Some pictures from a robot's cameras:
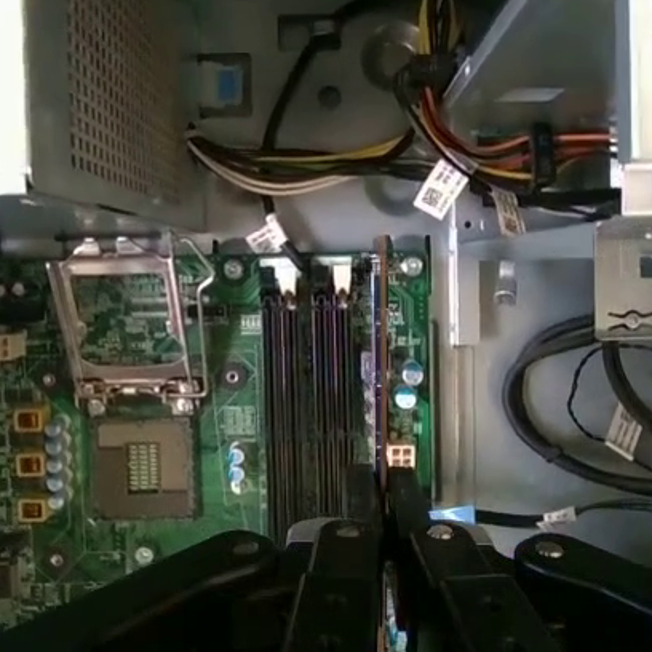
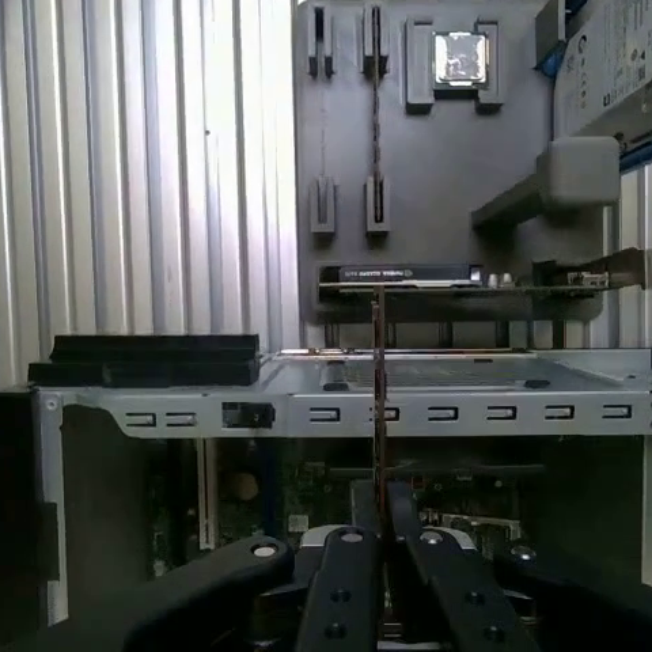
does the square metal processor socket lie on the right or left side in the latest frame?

right

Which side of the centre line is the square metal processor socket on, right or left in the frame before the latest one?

left

